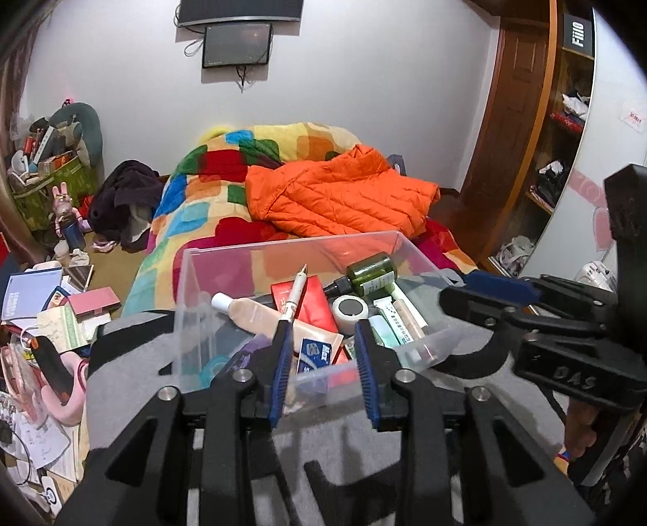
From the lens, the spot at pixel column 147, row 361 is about 19.7 cm away.
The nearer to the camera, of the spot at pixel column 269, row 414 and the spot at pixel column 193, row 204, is the spot at pixel column 269, row 414.
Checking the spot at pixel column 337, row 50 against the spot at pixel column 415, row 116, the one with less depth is the spot at pixel column 337, row 50.
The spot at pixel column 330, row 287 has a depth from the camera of 29.8 cm.
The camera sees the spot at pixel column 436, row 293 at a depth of 26.3 cm.
